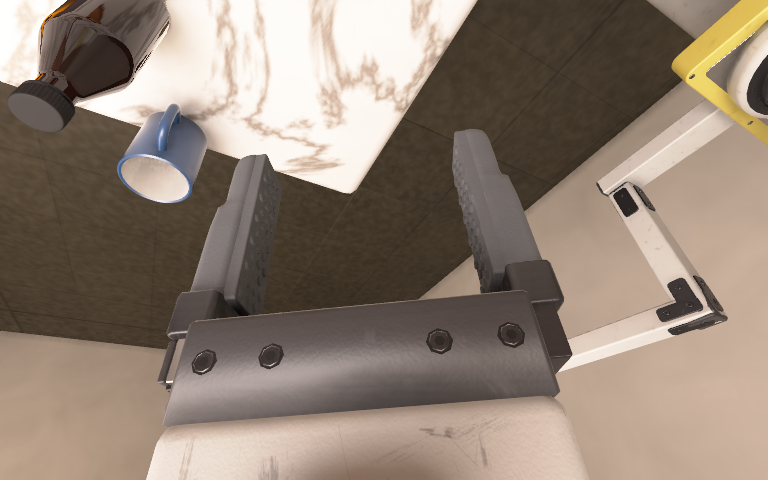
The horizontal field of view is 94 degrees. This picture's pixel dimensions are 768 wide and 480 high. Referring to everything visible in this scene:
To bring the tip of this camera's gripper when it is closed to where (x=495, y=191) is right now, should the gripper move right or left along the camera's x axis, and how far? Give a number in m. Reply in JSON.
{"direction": "right", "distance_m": 0.038}

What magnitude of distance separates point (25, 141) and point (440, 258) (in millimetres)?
2183

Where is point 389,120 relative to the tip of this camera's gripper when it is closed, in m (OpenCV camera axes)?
(0.015, -0.135, 0.366)

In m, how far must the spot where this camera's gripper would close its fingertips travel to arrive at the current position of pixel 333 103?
0.377

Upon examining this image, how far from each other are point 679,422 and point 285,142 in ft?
5.016

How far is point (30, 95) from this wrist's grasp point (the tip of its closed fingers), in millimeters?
268

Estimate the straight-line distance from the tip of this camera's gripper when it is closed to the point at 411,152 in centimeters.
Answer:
163.4

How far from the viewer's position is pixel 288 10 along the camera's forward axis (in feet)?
1.249

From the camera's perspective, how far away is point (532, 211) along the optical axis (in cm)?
203.8

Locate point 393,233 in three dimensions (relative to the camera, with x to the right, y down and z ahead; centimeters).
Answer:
(5.8, -3.9, 219.3)

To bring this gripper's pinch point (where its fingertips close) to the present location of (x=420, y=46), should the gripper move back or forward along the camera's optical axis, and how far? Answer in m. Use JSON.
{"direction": "forward", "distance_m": 0.290}

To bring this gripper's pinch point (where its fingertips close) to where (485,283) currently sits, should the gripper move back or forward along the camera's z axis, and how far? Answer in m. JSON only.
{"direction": "back", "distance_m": 0.033}

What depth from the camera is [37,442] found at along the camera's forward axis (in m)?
2.690

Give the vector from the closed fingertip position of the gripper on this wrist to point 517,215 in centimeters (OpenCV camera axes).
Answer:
(4.2, 2.1, -3.3)

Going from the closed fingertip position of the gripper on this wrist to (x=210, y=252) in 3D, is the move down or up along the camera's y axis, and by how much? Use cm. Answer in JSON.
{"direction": "down", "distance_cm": 3.1}

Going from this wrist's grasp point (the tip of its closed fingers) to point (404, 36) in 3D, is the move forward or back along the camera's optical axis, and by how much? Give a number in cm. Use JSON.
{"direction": "forward", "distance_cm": 28.0}

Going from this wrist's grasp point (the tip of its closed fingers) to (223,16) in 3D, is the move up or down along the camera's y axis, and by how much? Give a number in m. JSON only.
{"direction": "up", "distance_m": 0.208}

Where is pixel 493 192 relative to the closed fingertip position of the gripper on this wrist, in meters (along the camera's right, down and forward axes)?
(0.037, 0.015, -0.028)

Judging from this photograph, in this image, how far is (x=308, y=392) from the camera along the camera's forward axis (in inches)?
2.49

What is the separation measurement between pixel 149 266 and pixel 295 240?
3.280 ft
